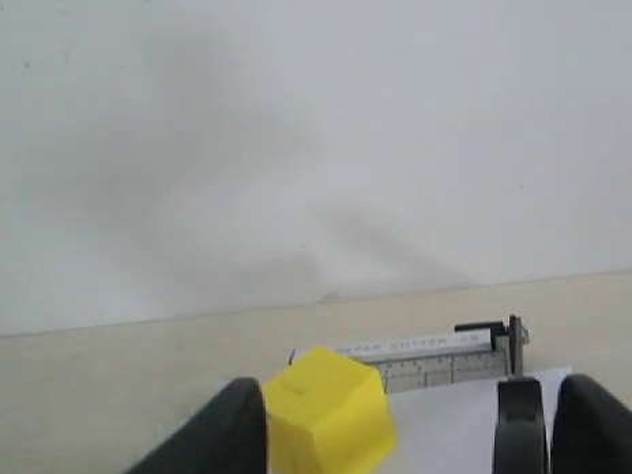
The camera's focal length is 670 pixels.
- How wide is the yellow cube where the fingers would close on it (centimetres)? Format: JSON
- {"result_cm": 8.5}
- What's the camera depth reading for the paper near [439, 466] (centimetres)? Format: JSON
- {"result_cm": 42.2}
